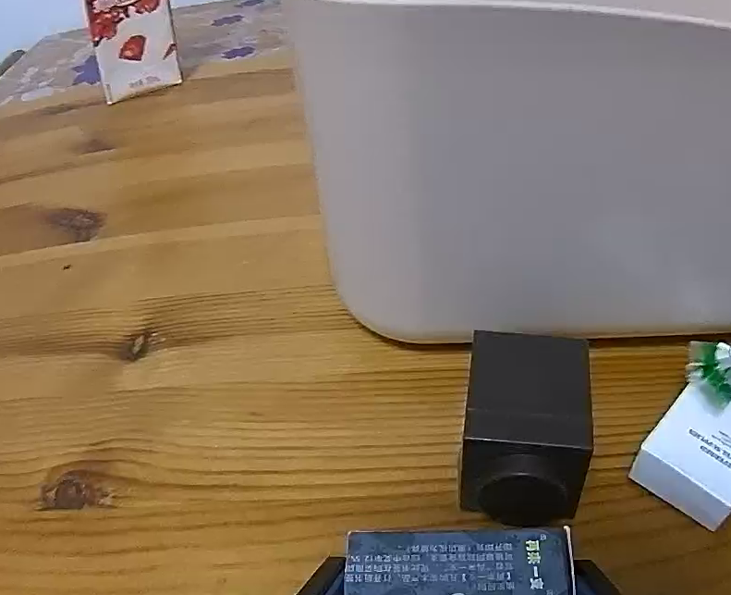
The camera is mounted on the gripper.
Tell me how far it is between the spot at pixel x=552, y=559 and the spot at pixel x=679, y=330. Answer in cm. Leave out the unit.
12.0
Quick sanity check: the dark box near x=459, y=592 more than 6.8 centimeters out from the camera? Reply YES or NO.
YES.
Which is nearer to the camera, would you say: the spot at pixel x=104, y=401 or the spot at pixel x=94, y=238?
spot at pixel x=104, y=401
From where this photo was taken, how far away is the spot at pixel x=679, y=330, in cm? Leave out the unit.
22.1
The spot at pixel x=727, y=79: less than 30 centimeters from camera? Reply YES or NO.
YES.
what is distance of the spot at pixel x=167, y=479 to the camera
Answer in cm. Leave out the unit.
20.0
